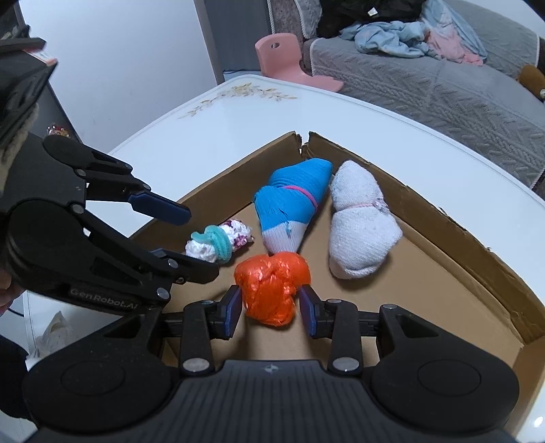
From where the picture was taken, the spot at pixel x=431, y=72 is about 0.625 m away.
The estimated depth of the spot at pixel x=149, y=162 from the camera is 0.327 m.
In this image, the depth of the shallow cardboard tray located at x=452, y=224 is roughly 0.144 m.
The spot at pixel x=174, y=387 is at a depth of 0.049 m.
